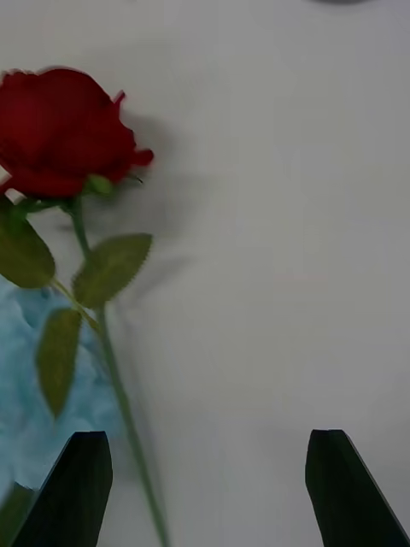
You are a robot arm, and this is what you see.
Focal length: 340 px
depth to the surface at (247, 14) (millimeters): 191
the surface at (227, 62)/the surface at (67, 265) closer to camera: surface at (227, 62)
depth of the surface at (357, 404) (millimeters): 195
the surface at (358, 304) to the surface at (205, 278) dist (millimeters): 91
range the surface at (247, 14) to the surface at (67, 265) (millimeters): 193
